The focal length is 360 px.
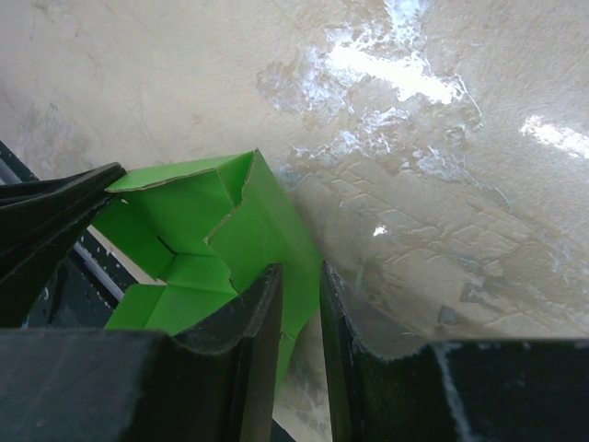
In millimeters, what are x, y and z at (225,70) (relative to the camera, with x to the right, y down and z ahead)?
(-48, -98, 227)

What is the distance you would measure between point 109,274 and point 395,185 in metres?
0.273

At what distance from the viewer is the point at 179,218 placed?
0.720ft

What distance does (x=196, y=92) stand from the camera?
0.796 feet

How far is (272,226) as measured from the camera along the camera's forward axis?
0.157 m

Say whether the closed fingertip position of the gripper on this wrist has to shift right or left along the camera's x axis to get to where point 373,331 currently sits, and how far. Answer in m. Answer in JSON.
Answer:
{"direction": "right", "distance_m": 0.017}

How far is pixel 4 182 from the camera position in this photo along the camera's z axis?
16.75 inches

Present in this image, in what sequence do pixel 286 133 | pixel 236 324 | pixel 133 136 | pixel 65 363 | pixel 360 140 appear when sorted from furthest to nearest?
pixel 133 136 > pixel 286 133 > pixel 360 140 > pixel 236 324 > pixel 65 363

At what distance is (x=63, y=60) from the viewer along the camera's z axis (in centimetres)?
33.2

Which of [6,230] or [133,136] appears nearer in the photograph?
[6,230]

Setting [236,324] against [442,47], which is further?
[442,47]

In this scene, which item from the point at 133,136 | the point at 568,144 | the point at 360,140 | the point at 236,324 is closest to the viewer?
the point at 236,324

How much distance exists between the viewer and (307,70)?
19.5cm

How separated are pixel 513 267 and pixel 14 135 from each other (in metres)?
0.499

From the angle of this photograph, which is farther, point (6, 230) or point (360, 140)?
point (360, 140)

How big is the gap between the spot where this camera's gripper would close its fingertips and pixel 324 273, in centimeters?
2.0

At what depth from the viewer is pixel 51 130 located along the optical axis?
35.6cm

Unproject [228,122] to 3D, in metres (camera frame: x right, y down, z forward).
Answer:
(-0.046, -0.066, 0.229)

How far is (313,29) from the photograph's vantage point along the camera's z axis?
19.2 centimetres

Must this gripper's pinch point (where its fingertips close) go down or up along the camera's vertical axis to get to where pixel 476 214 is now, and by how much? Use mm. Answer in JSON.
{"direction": "up", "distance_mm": 23}

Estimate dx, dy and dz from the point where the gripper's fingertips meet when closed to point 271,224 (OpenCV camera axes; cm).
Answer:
(-1.1, -1.9, 0.7)

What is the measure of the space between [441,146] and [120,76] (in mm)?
258

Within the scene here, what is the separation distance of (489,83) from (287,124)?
0.337 ft

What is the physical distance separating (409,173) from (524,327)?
0.268ft

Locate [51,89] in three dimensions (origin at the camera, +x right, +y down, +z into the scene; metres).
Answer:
(-0.244, -0.134, 0.349)

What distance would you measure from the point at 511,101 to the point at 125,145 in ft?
0.885

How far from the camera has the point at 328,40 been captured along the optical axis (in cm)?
18.7
